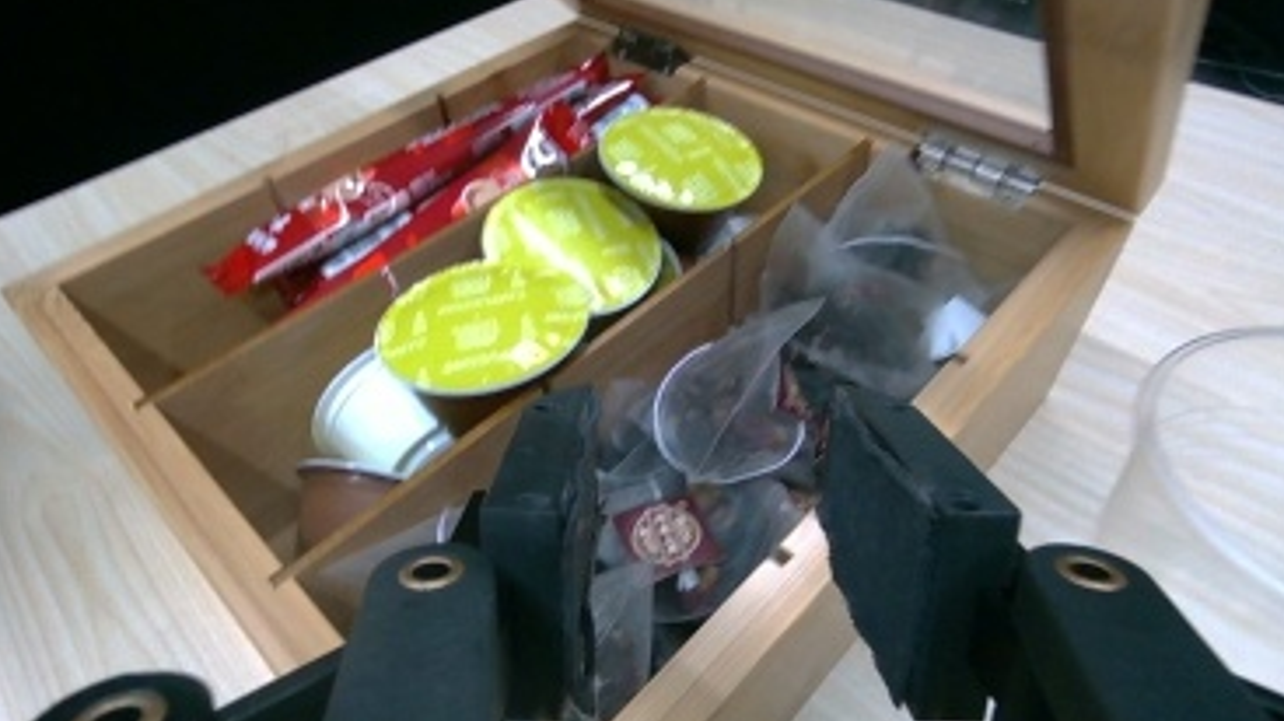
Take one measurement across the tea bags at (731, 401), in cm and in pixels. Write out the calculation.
Physical size: about 3.9 cm
Edge pixels: (720, 484), (742, 324)
Apparent size = sqrt((742 - 720)^2 + (484 - 324)^2) = 162 px
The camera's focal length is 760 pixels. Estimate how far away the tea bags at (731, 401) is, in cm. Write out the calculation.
Depth = focal length * physical size / apparent size = 760 * 3.9 / 162 = 18.3 cm
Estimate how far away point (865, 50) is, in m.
0.222
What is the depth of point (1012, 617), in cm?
6.6
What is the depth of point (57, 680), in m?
0.216
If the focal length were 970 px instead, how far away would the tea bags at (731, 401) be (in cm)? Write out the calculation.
Depth = focal length * physical size / apparent size = 970 * 3.9 / 162 = 23.4 cm
